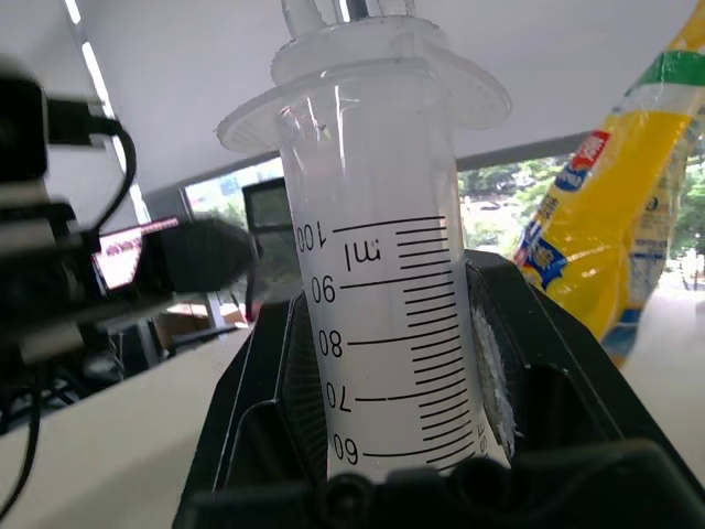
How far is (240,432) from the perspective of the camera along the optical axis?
0.192ft

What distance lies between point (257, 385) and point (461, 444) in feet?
0.14

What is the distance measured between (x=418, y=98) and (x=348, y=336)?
0.150ft

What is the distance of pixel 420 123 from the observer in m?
0.08

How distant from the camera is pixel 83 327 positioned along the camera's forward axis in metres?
0.15

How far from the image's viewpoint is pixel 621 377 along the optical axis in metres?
0.06

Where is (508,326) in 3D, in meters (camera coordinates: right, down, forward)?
(0.025, 0.010, 0.068)

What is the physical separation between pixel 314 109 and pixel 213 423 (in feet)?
0.18

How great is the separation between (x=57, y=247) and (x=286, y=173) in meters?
0.11

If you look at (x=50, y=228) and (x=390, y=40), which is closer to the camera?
(x=390, y=40)

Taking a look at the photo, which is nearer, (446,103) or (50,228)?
(446,103)

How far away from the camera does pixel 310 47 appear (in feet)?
0.26

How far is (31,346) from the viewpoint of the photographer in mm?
141

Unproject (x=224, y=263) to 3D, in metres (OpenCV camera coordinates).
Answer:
(-0.041, 0.000, 0.144)

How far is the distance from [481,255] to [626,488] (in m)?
0.05

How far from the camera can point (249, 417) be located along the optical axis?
0.06 meters

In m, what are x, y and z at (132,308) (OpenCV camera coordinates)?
(-0.083, 0.017, 0.167)

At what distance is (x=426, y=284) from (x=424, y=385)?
0.02 m

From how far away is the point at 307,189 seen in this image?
0.08 meters

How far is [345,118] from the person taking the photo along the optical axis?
0.254ft

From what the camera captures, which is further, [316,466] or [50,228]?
[50,228]
